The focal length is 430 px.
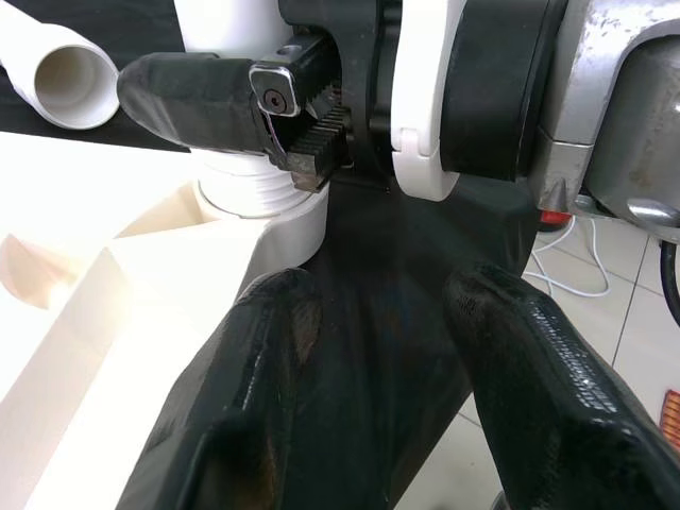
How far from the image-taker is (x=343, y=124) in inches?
4.23

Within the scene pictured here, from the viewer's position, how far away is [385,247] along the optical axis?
19.5cm

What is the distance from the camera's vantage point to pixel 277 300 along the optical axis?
7.9cm

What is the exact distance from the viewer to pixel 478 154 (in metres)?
0.096

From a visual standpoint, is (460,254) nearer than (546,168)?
No

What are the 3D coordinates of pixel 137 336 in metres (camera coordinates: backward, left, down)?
(-0.159, 0.077, 0.033)

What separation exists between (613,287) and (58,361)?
1.074m

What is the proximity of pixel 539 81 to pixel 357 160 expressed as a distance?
45 millimetres

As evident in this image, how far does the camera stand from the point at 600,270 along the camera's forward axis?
0.974 m

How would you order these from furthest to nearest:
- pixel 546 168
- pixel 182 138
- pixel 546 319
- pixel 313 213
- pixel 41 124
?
pixel 41 124
pixel 313 213
pixel 182 138
pixel 546 168
pixel 546 319

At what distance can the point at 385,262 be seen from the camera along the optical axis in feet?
0.619

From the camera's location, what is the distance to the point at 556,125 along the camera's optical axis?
0.086 meters

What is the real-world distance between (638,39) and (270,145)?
7.8cm

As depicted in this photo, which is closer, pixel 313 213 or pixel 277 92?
pixel 277 92

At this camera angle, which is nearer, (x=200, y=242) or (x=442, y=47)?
(x=442, y=47)

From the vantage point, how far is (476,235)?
7.94 inches

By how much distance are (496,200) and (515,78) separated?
0.140 m

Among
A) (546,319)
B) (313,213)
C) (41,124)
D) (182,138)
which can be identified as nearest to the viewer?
(546,319)

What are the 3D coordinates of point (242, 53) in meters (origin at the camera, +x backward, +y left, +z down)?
(-0.120, 0.029, -0.055)

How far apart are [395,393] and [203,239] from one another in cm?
9.1

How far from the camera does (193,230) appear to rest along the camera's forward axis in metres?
0.164

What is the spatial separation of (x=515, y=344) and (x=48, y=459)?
143mm

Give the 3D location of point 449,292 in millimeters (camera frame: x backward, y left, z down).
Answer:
(-97, -24, 10)
